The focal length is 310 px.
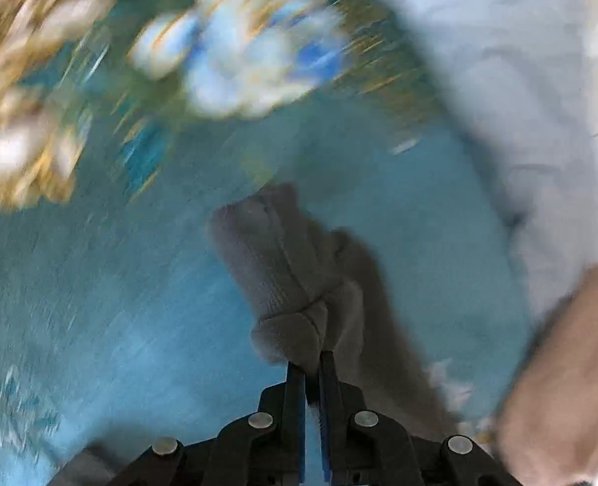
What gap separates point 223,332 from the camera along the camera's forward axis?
0.223 m

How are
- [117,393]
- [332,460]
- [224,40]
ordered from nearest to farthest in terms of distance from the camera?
[332,460] → [117,393] → [224,40]

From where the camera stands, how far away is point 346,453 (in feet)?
0.208

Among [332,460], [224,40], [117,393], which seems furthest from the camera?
[224,40]

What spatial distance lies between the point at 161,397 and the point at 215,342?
64 mm

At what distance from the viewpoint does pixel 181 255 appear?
0.218m

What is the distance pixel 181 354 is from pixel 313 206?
16.6 centimetres

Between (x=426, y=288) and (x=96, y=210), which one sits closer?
(x=96, y=210)

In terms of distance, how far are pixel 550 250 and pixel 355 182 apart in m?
0.319

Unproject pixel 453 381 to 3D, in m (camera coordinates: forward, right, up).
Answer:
(0.320, 0.196, -0.170)

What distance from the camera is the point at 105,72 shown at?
20.0cm

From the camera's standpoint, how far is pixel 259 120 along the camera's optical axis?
258 millimetres

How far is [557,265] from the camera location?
0.331 m

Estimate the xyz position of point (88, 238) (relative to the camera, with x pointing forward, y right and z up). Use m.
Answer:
(0.188, -0.156, 0.008)

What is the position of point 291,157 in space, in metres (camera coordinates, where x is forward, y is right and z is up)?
(0.268, -0.007, 0.078)

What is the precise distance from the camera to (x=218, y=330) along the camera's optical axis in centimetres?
22.2

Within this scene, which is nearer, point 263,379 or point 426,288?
point 263,379

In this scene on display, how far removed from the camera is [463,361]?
33.0 cm

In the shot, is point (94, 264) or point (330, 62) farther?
point (330, 62)

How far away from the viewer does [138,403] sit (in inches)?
7.30

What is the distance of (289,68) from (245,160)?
120 millimetres

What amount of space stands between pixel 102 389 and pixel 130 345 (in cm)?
4.4

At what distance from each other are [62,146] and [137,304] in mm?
145
